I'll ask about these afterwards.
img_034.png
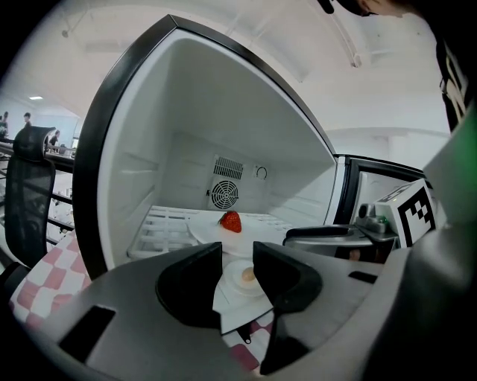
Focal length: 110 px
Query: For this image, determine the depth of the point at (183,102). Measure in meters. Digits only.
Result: 0.130
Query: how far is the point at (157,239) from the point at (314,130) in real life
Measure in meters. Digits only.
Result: 0.262
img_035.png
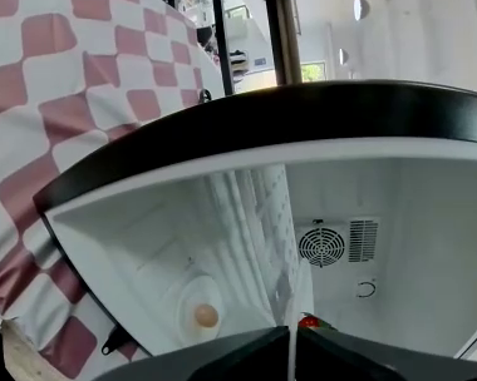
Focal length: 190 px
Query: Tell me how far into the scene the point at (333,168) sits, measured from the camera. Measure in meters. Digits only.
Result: 0.253
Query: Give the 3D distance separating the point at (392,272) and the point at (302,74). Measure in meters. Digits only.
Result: 0.648
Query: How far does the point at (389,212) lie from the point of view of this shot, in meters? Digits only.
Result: 0.234
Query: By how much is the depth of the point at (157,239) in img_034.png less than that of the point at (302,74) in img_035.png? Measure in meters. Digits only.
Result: 0.484
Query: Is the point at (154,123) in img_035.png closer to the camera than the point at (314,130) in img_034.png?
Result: yes
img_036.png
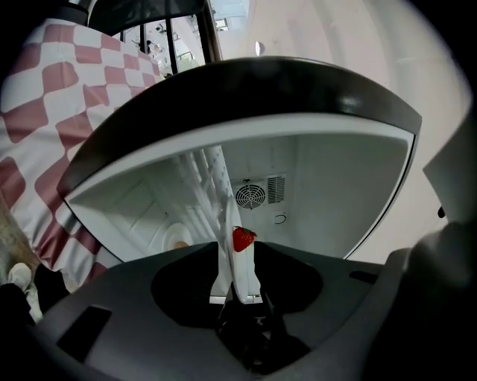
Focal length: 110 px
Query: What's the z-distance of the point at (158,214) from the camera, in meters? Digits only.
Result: 0.265
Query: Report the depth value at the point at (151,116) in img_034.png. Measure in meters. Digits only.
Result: 0.078
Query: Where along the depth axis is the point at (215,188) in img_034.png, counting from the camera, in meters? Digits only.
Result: 0.287
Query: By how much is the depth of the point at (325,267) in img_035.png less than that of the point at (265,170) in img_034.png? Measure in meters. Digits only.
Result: 0.074
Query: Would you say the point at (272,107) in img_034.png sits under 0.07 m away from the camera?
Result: no
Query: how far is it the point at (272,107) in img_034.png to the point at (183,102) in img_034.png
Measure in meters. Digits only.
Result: 0.125
